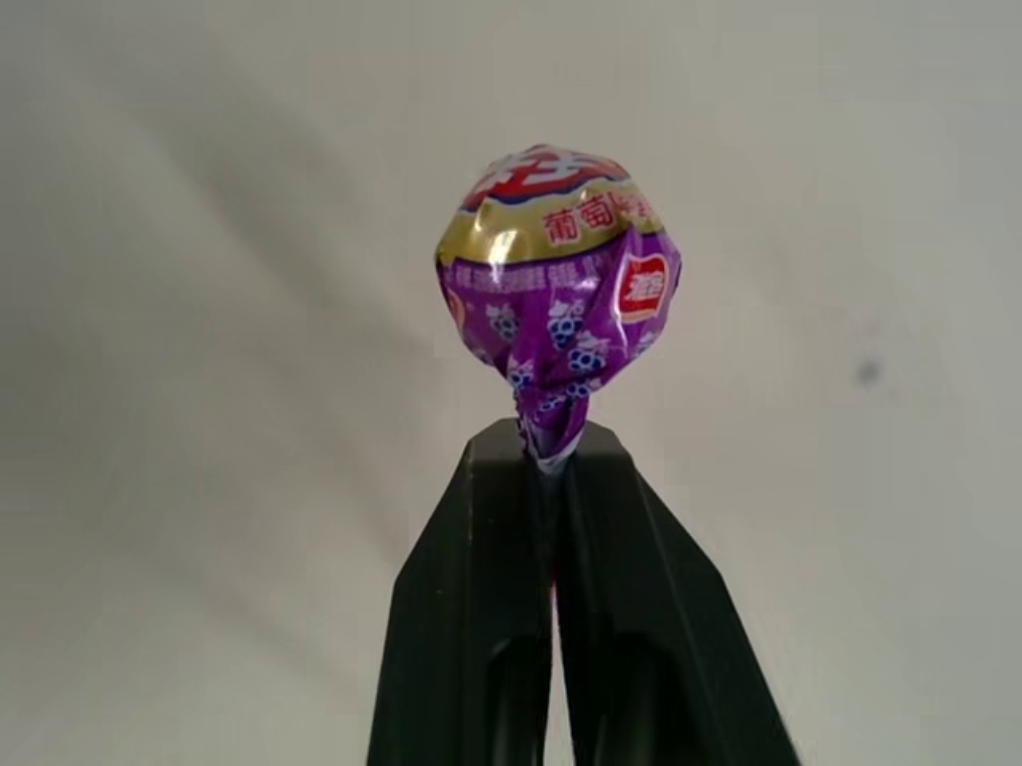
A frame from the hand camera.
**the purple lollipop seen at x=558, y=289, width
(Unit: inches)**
1.1

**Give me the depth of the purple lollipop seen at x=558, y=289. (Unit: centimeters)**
7.0

